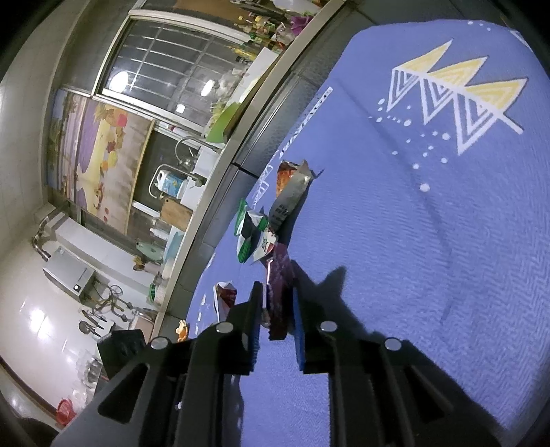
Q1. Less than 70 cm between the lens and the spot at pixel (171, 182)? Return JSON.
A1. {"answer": false}

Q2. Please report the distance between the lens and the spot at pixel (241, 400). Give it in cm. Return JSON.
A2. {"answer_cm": 15.4}

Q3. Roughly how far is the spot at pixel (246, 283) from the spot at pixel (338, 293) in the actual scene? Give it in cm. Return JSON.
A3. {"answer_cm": 16.7}

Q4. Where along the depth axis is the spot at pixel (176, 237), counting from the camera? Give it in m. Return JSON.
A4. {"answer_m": 1.393}

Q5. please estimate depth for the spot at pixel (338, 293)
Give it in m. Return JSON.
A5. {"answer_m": 0.117}

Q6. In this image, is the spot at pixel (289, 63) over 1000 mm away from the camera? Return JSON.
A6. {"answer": false}

